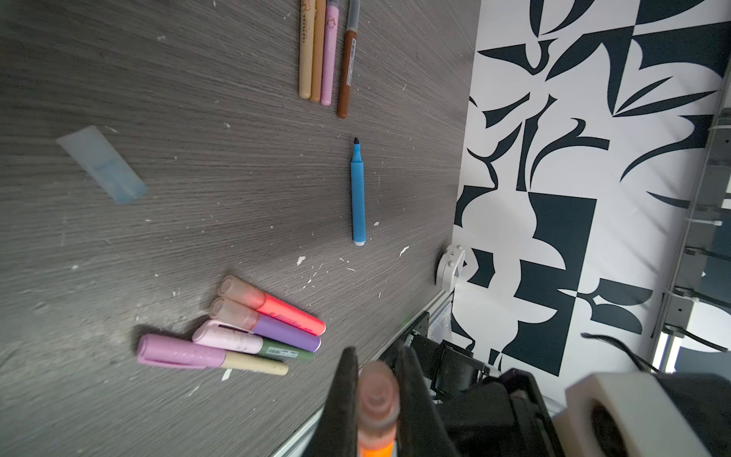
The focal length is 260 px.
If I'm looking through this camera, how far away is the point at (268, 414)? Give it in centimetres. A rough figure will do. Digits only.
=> 26
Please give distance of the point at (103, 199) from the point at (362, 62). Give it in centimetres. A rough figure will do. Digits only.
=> 26
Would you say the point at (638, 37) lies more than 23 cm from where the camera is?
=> yes
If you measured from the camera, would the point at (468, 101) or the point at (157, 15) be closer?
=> point at (157, 15)
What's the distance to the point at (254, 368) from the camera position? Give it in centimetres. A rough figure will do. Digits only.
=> 22
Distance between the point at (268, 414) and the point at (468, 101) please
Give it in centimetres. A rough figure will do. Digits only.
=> 68
